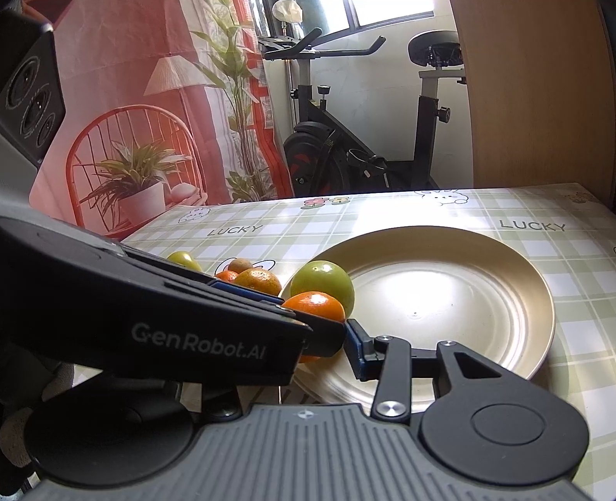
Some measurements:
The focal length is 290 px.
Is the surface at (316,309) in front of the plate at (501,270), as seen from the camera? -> yes
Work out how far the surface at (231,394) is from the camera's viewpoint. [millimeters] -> It's roughly 67 millimeters from the lens.
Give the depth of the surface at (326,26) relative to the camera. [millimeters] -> Somewhere near 1303 millimeters.
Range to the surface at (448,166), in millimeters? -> About 1161 millimeters.
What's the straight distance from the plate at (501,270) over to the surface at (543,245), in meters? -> 0.099 meters
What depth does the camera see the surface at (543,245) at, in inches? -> That's 9.0 inches.
